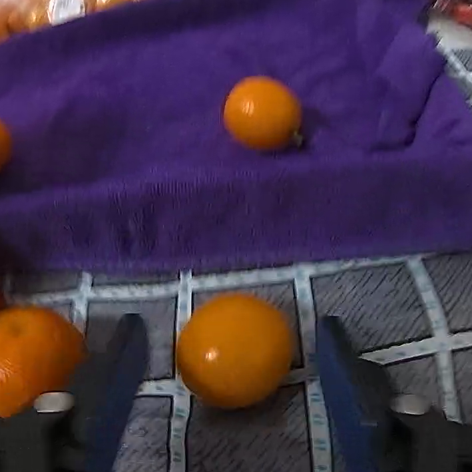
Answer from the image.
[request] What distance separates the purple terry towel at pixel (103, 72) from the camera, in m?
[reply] Close to 0.267 m.
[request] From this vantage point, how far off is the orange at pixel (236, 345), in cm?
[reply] I'd say 10.5 cm.
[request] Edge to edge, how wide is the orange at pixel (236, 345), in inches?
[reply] roughly 1.2 in
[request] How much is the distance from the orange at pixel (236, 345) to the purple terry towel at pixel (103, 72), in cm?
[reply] About 23.2 cm.
